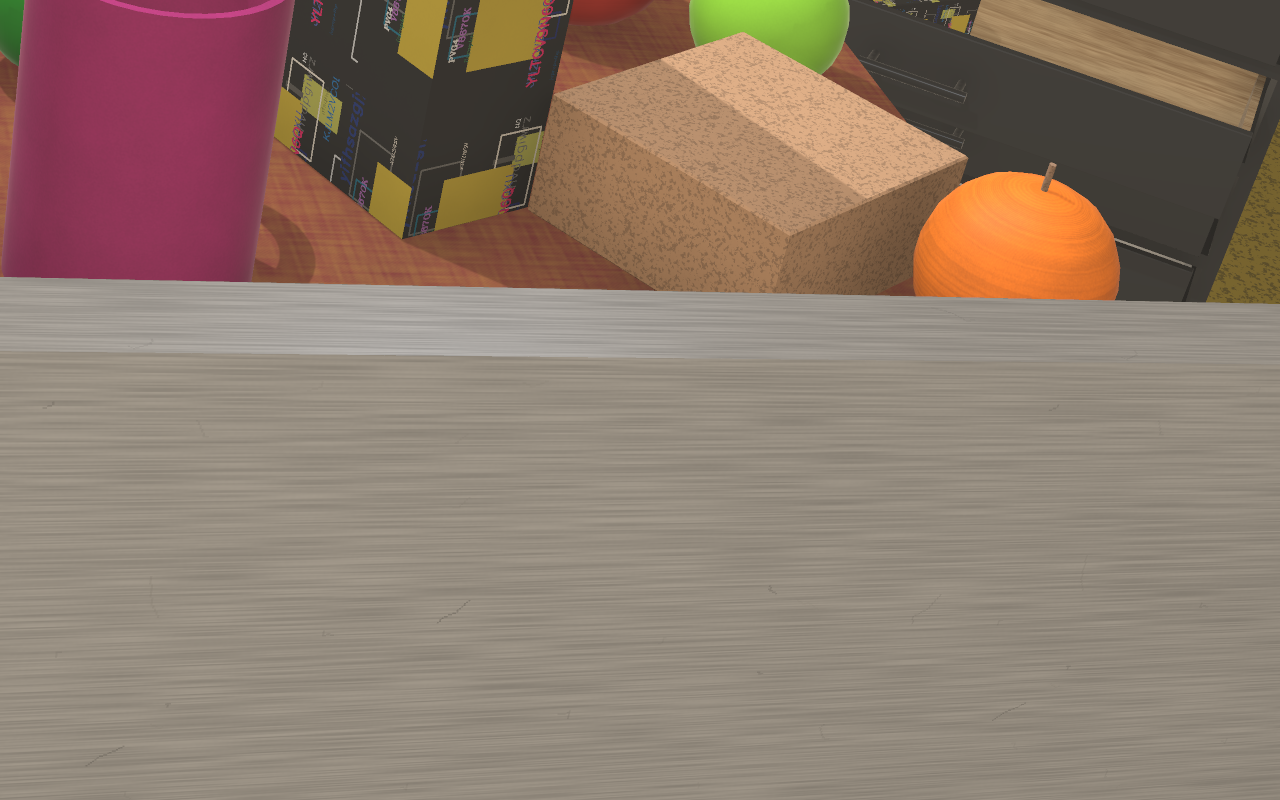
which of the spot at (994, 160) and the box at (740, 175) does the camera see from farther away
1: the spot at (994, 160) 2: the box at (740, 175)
1
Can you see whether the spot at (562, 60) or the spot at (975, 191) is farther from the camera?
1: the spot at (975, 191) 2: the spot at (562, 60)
2
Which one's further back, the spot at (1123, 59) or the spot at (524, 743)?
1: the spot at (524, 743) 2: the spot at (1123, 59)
2
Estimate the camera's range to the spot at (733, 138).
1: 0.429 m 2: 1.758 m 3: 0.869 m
3
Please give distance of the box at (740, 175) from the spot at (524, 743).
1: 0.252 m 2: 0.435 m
2
